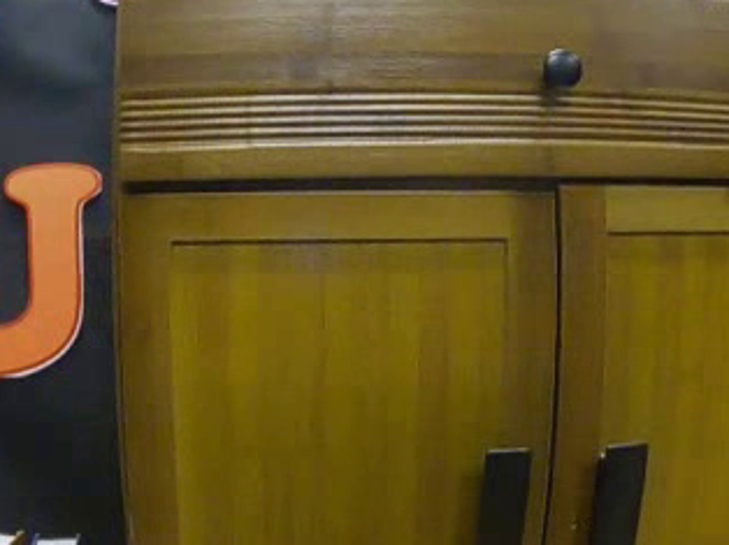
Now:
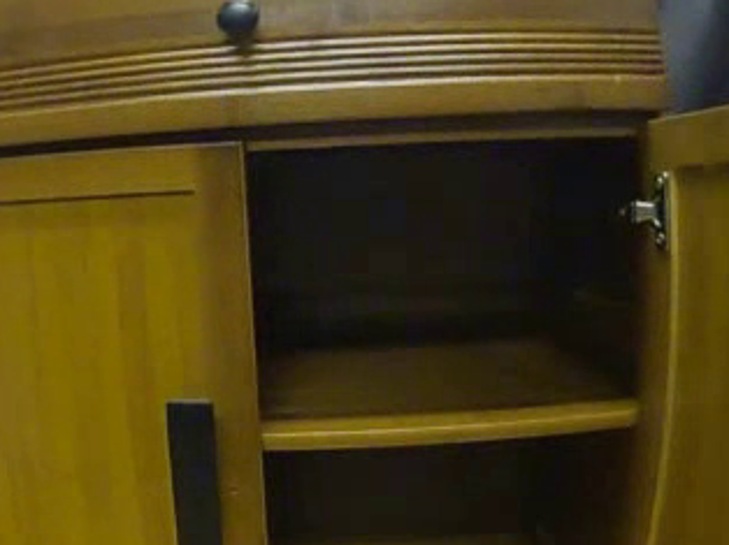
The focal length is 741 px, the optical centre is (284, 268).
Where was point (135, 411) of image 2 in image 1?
[426, 468]
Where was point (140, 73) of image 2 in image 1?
[452, 112]
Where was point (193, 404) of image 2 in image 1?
[512, 456]
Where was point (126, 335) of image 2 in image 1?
[425, 386]
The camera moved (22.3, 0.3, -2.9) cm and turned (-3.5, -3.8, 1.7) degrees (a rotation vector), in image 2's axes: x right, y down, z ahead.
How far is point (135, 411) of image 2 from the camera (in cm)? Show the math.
Match in image 1: (426, 468)
Lens distortion: too large to triangulate
Depth by eye ≈ 48.2 cm
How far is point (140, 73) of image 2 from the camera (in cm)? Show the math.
Match in image 1: (452, 112)
Lens distortion: too large to triangulate
Depth by eye ≈ 45.4 cm
